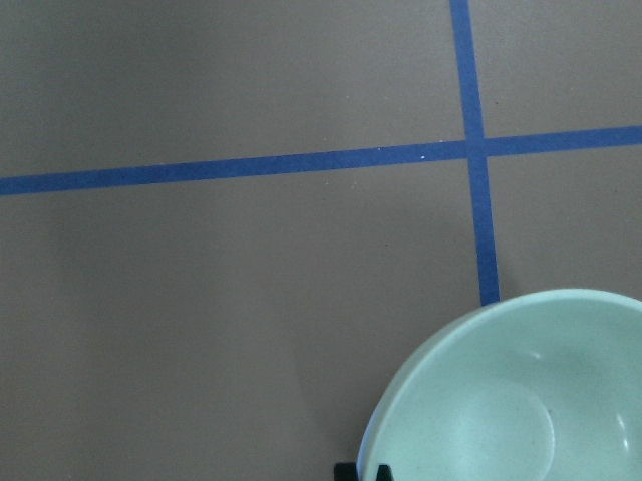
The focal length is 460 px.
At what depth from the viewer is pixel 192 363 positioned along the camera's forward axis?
251mm

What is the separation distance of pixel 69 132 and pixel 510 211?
247 mm

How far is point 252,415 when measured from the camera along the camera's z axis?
248 mm

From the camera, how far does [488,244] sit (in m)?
0.25

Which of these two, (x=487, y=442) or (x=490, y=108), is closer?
(x=487, y=442)

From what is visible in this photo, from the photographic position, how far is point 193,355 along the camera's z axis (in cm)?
25.1

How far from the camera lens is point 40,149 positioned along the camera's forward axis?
26.0 centimetres

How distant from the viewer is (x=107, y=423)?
25.1 cm

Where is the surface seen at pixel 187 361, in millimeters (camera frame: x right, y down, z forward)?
(-73, 67, 251)

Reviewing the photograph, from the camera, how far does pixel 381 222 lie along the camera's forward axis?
0.25 meters

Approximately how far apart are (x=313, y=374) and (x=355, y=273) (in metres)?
0.06

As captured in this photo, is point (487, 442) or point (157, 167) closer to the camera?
point (487, 442)

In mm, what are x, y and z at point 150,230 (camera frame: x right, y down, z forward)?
(-94, -4, 255)

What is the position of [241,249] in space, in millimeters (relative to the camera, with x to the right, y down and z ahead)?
(-44, 6, 253)

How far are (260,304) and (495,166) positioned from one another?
14.7 cm

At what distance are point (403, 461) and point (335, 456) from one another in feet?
0.22

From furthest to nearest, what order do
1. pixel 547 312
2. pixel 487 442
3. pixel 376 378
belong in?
pixel 376 378, pixel 487 442, pixel 547 312

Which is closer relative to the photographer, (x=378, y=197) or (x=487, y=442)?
(x=487, y=442)

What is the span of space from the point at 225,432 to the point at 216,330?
0.06 metres

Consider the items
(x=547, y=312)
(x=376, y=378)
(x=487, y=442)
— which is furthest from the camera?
(x=376, y=378)

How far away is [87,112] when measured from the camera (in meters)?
0.26

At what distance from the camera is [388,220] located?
250 millimetres

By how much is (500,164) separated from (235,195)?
0.14 m
